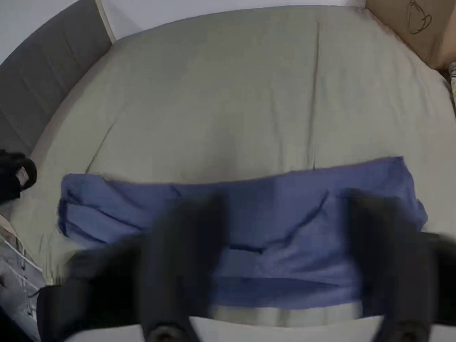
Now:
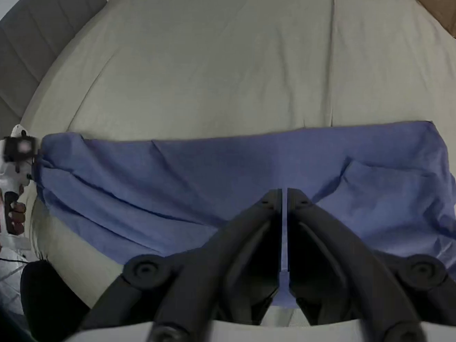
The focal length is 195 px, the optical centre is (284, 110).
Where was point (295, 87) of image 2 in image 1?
[283, 137]
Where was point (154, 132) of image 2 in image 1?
[169, 176]
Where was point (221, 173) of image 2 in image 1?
[226, 208]
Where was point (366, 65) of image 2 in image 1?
[344, 112]
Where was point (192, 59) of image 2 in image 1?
[197, 112]
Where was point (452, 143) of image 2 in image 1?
[423, 172]
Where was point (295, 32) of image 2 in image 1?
[283, 86]
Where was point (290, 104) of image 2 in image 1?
[279, 151]
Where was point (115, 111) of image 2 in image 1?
[131, 156]
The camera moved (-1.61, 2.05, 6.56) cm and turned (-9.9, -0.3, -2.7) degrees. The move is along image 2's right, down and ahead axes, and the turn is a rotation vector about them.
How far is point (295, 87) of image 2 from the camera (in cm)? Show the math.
Same point in image 1: (283, 137)
Lens distortion: small
Without the rotation = (283, 137) rotated by (9.9, 0.3, 2.7) degrees = (284, 103)
Parallax in y = 103 - 87 = 16 px
Pixels from centre = 103 - 110 = -7 px
Depth = (focal length · move down - pixels from centre · move ahead) / parallax = (195 · 2.05 - (-7) · 6.56) / 16 = (399.75 - (-45.92)) / 16 = 445.67 / 16 = 27.9 cm
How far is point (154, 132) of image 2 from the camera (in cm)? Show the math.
Same point in image 1: (169, 176)
Lens distortion: too large to triangulate
Depth ≈ 23.3 cm
